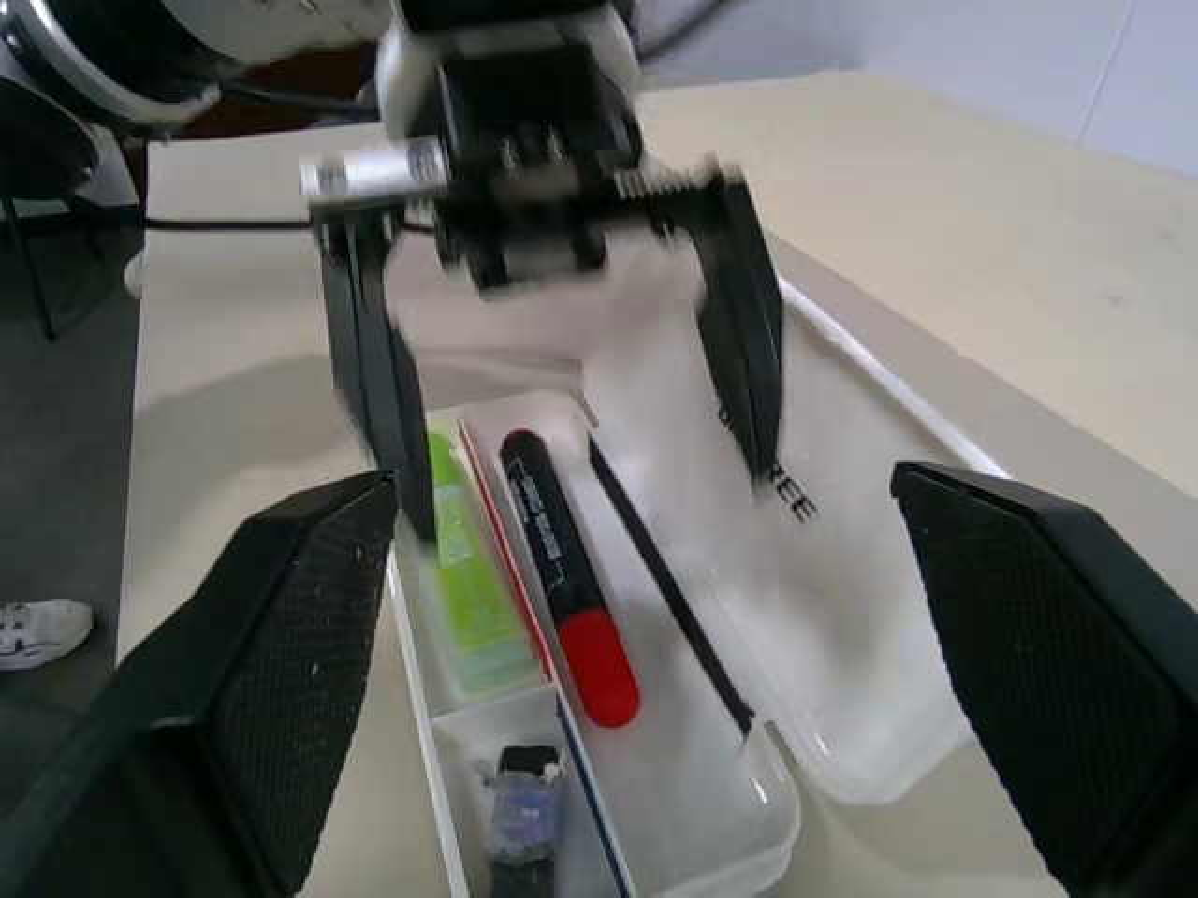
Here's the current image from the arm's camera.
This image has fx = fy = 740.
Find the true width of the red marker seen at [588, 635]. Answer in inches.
Around 0.6 in, I'd say.
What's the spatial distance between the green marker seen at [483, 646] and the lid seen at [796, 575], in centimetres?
They're about 9.3 cm apart.
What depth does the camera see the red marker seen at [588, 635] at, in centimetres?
That's 22.1 cm.
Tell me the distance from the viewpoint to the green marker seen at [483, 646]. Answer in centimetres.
The camera is 21.8 cm from the green marker seen at [483, 646].
